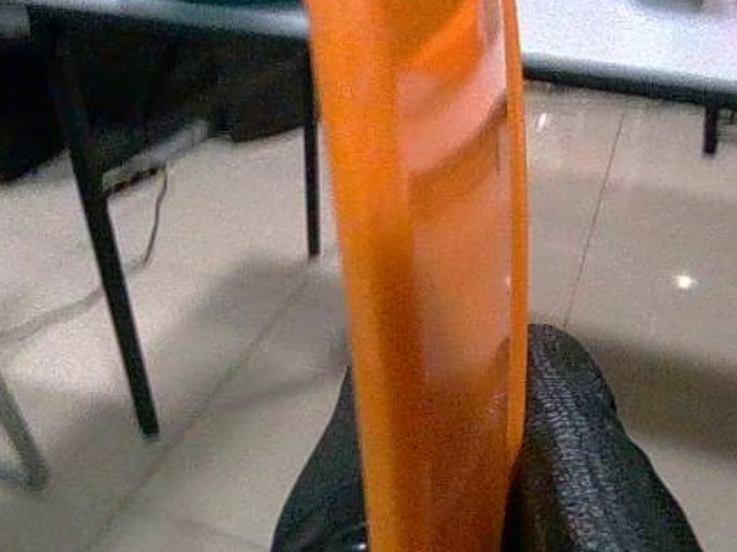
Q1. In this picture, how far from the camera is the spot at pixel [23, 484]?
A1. approximately 1.012 m

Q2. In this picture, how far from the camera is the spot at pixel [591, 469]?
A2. approximately 0.061 m

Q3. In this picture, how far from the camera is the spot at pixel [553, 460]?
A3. approximately 0.062 m

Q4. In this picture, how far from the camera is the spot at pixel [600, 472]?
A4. approximately 0.061 m

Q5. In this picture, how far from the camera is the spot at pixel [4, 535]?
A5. approximately 0.946 m

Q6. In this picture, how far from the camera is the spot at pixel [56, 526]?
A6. approximately 0.952 m

